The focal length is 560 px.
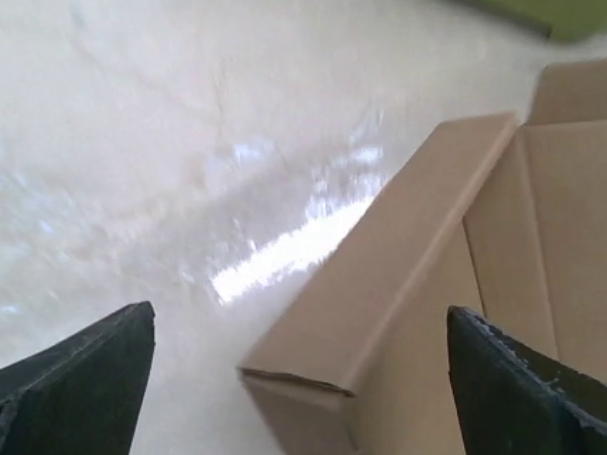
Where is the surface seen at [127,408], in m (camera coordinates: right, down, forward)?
(-0.041, 0.042, 0.130)

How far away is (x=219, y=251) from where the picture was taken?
32.3cm

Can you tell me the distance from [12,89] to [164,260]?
13.5 cm

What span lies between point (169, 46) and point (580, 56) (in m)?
0.279

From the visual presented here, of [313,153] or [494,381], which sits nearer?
[494,381]

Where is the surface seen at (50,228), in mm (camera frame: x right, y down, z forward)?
(-140, 1, 315)

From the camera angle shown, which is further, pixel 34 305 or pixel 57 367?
pixel 34 305

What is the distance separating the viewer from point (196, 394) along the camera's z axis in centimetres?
30.6

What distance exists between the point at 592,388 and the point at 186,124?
0.944 ft

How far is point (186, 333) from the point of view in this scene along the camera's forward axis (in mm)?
312

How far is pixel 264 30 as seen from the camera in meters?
0.355

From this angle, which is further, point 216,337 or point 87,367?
point 216,337

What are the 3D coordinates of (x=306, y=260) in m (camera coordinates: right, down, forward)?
(0.002, 0.019, 0.328)

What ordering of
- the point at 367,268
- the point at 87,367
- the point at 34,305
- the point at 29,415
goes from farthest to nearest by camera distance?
the point at 34,305 → the point at 367,268 → the point at 87,367 → the point at 29,415

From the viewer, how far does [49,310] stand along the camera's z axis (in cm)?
30.6

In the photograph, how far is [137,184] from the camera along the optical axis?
326 millimetres

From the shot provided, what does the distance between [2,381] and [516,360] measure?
0.090m

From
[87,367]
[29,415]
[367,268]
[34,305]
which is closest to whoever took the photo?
[29,415]

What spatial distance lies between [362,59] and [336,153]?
0.067m

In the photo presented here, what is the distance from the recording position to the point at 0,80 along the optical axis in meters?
0.329

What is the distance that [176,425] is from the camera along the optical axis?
0.990 ft

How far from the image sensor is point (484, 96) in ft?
1.194

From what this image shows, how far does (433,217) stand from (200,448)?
0.207 metres
